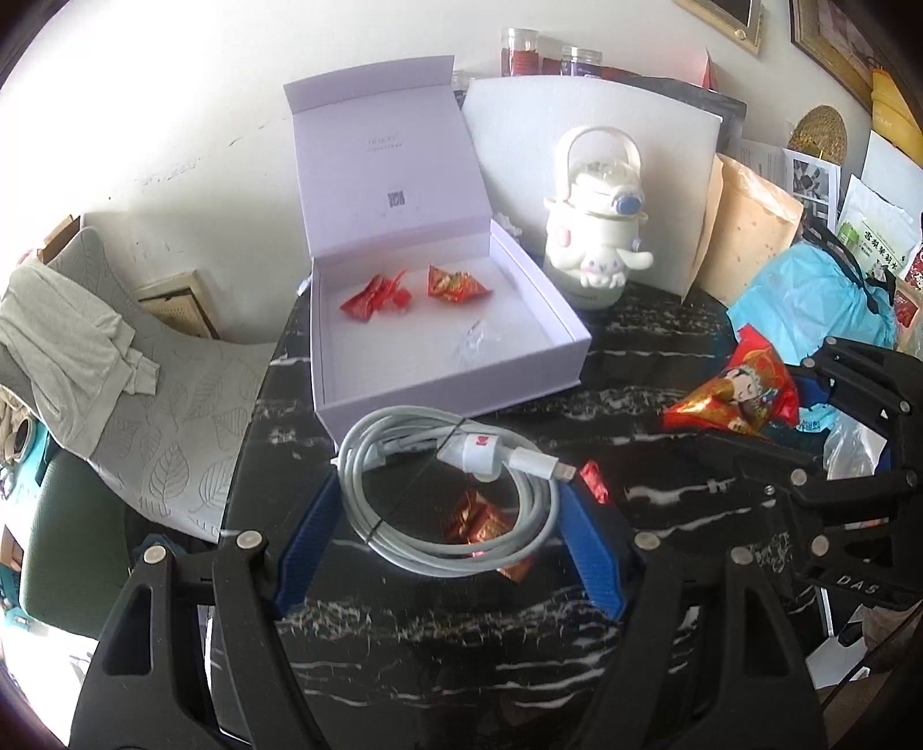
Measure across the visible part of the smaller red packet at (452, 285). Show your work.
True size ≈ 7.2 cm
Opposite edges: (427, 281), (489, 293)
Apparent size = √((489 - 427)² + (293 - 281)²) = 63 px
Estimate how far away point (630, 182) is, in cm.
26.2
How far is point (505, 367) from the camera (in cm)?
26.3
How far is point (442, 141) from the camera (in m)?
0.39
